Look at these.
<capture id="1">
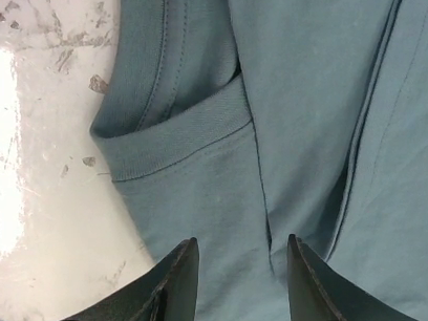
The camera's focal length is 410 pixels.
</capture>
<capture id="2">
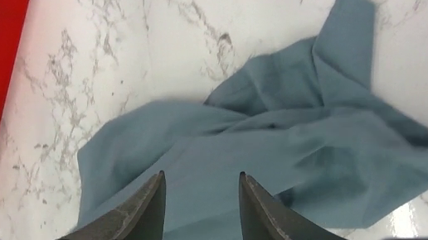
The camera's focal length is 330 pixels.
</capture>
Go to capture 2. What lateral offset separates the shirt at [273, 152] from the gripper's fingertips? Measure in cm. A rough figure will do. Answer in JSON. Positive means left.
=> {"left_cm": -7}
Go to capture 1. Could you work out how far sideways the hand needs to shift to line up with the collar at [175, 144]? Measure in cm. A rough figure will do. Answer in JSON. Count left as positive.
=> {"left_cm": 3}
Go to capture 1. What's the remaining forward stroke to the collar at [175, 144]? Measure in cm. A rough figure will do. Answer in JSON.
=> {"result_cm": 6}
